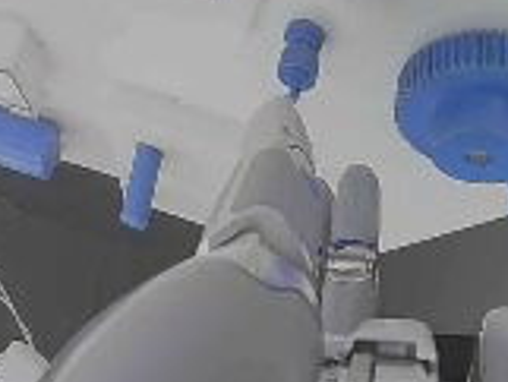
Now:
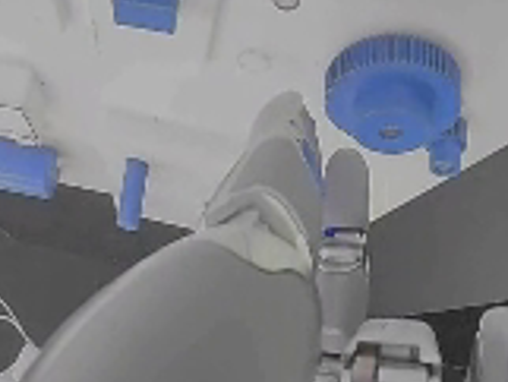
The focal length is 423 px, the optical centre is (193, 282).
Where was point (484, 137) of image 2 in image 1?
out of view
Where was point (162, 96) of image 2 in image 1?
[186, 72]
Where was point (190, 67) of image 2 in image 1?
[226, 39]
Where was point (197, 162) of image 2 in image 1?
[222, 157]
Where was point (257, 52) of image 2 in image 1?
[316, 28]
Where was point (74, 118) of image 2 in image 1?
[77, 89]
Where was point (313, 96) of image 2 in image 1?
[378, 95]
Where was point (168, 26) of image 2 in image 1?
out of view
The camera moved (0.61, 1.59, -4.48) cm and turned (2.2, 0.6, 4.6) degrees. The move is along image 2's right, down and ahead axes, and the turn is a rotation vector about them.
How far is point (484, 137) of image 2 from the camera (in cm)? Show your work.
In image 1: out of view, so can't triangulate
Depth by eye ≈ 18.2 cm
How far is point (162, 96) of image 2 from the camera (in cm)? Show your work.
In image 1: (186, 72)
Lens distortion: too large to triangulate
Depth by eye ≈ 22.3 cm
